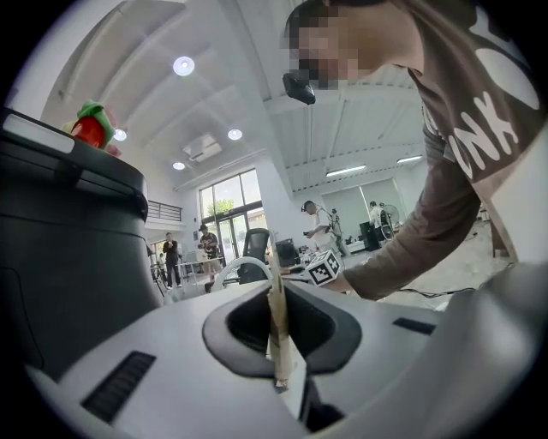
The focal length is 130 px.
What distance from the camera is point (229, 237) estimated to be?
5261 millimetres

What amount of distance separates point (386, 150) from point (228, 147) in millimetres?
6334

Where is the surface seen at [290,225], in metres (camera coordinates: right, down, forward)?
(0.533, 0.298, 4.779)

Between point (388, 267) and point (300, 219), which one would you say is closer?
point (388, 267)

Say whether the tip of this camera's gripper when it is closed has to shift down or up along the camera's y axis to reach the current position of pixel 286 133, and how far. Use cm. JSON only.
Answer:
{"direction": "up", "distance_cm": 181.2}

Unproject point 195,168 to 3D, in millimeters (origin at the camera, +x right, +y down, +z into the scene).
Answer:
(-4093, -2510, 5719)

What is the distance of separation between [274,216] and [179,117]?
5293 millimetres

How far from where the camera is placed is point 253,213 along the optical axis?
5.235m

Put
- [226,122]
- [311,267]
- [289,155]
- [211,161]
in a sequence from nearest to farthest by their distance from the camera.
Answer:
[311,267] < [289,155] < [226,122] < [211,161]

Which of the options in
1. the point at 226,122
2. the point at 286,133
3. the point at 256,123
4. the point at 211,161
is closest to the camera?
the point at 256,123

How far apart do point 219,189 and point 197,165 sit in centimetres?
184.0

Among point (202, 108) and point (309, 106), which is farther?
point (202, 108)

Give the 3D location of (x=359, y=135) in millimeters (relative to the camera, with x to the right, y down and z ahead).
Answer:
(2115, -2099, 2653)

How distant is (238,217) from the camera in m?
5.334

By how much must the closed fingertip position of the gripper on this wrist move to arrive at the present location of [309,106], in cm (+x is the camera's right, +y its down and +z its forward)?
(56.4, -197.8, 168.8)

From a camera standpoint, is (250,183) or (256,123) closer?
(256,123)

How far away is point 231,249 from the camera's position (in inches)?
203.37

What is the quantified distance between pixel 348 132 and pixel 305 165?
1.472 metres

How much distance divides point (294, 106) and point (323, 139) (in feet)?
4.910

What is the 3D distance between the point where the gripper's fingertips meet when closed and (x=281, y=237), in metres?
4.737

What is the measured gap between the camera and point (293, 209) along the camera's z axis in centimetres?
484.3

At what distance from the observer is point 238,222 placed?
17.386 ft

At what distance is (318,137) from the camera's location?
8.622 ft

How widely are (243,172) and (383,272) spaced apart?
6061mm

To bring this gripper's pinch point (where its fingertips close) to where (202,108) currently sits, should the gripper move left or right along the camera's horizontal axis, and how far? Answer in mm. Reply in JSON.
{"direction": "left", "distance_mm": 2619}

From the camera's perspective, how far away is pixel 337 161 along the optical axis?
360.1cm

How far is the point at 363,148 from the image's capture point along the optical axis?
3.178 metres
